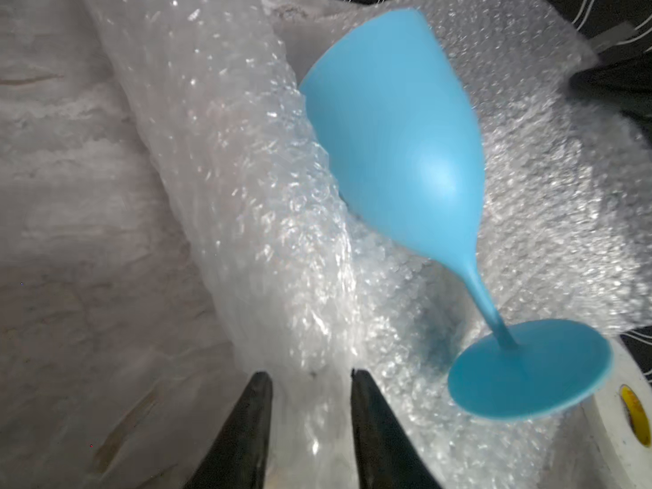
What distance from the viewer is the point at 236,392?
0.12 m

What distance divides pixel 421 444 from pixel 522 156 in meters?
0.18

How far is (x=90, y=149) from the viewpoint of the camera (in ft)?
0.38

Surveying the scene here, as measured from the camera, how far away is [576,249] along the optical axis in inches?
7.99

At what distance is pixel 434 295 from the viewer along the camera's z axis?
0.629 feet

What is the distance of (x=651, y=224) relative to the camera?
18.9 cm

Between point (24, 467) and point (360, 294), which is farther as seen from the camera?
point (360, 294)

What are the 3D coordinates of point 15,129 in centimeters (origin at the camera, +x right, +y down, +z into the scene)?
(-11.7, -4.0, 10.5)

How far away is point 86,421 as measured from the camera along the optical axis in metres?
0.09

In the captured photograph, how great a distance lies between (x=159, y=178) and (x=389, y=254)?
0.422 ft

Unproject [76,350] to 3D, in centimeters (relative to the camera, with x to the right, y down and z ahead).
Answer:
(-8.1, 3.2, 9.6)

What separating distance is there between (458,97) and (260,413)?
0.14m

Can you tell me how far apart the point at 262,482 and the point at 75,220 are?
10.4 cm

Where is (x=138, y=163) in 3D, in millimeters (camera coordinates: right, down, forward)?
(-81, -33, 124)

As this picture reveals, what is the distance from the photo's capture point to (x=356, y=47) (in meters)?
0.12

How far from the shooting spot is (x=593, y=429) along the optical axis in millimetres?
238

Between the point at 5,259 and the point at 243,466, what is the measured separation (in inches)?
3.87

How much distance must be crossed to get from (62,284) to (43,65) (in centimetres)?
9.0

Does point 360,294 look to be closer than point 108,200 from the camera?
No

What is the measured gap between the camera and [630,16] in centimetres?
29.4

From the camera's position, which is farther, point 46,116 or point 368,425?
point 46,116

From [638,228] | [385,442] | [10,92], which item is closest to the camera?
[385,442]

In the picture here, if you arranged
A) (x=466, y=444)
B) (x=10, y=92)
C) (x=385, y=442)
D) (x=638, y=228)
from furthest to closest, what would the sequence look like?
(x=638, y=228) → (x=466, y=444) → (x=10, y=92) → (x=385, y=442)
